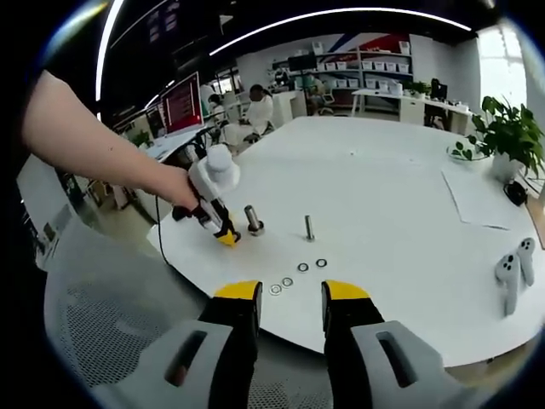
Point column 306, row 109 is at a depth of 3937 millimeters.
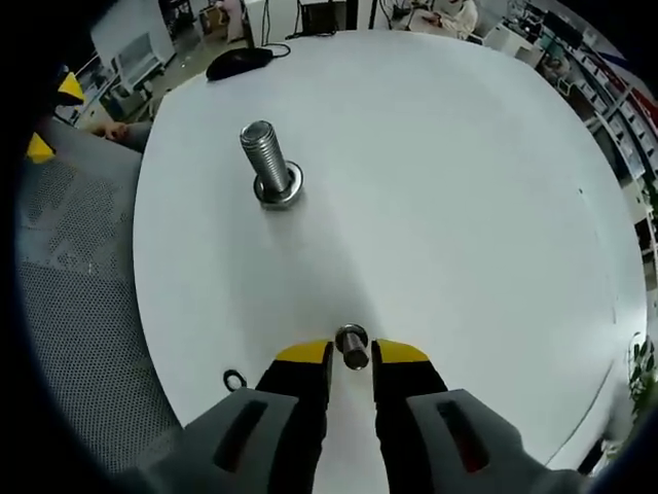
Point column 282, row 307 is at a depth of 134 millimeters.
